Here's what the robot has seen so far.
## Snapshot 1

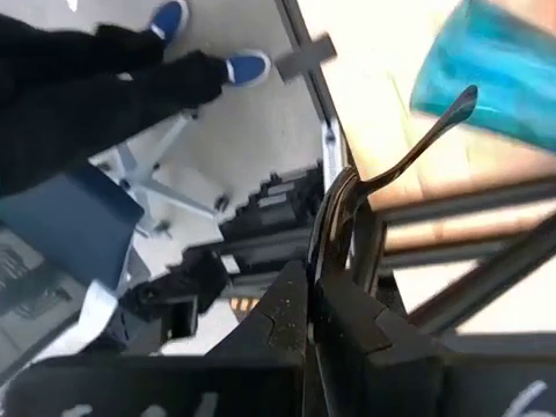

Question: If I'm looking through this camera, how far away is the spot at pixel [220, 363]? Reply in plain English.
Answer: Its depth is about 1.4 inches.

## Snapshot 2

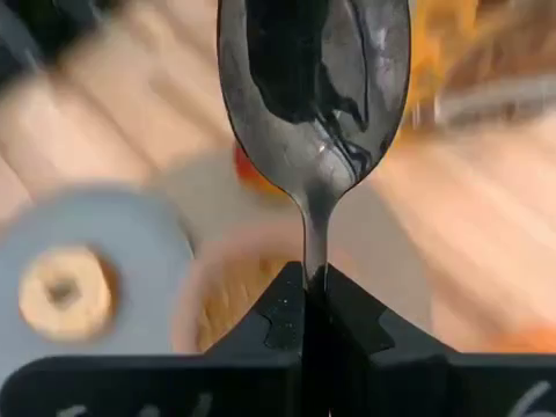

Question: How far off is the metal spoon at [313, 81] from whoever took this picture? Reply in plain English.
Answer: 3.5 inches or so.

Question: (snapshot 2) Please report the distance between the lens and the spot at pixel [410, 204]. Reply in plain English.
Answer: Roughly 16.7 inches from the viewpoint.

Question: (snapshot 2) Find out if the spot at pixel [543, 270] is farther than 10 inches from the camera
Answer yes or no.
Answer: yes

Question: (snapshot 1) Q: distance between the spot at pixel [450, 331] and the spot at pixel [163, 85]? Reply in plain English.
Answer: About 39.2 inches, straight-line.

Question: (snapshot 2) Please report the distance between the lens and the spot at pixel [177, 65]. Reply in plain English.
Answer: Estimated at 20.2 inches.

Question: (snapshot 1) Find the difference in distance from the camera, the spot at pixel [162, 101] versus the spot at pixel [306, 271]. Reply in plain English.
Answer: by 36.8 inches

